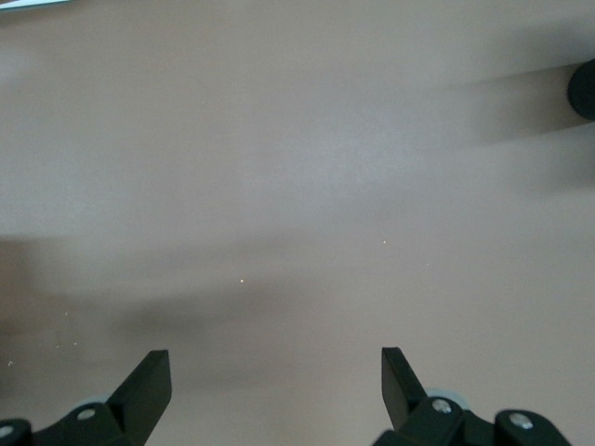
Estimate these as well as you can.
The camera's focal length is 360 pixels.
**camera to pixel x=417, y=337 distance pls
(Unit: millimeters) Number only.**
612

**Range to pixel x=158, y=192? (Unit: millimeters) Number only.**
597

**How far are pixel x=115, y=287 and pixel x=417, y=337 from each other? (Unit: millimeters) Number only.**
524

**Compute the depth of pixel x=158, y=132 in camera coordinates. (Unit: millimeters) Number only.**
587

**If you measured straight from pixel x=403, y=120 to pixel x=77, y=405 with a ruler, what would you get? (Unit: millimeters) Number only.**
746

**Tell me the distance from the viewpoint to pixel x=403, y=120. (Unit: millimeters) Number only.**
579

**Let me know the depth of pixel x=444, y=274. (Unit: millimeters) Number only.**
601

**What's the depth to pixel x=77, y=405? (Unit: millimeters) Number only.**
632

